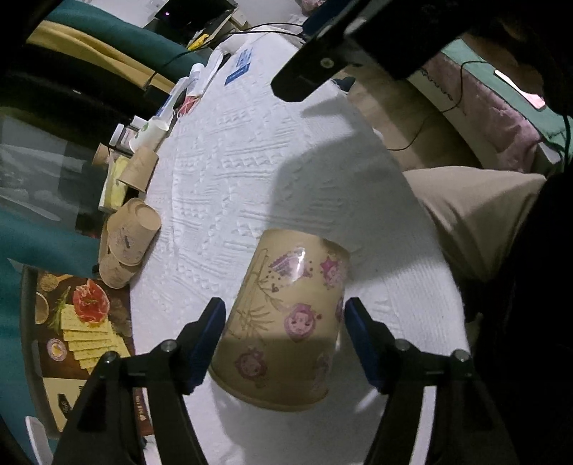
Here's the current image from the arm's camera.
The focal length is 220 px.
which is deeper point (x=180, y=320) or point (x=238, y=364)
Point (x=180, y=320).
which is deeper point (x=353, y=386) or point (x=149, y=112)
Point (x=149, y=112).
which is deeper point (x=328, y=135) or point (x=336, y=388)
Point (x=328, y=135).
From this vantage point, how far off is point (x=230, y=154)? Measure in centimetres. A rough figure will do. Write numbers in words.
Twenty-three centimetres.
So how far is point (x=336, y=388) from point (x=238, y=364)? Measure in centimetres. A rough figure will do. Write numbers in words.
Eight centimetres.
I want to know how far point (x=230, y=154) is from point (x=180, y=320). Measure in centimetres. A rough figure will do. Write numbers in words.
Twenty centimetres.
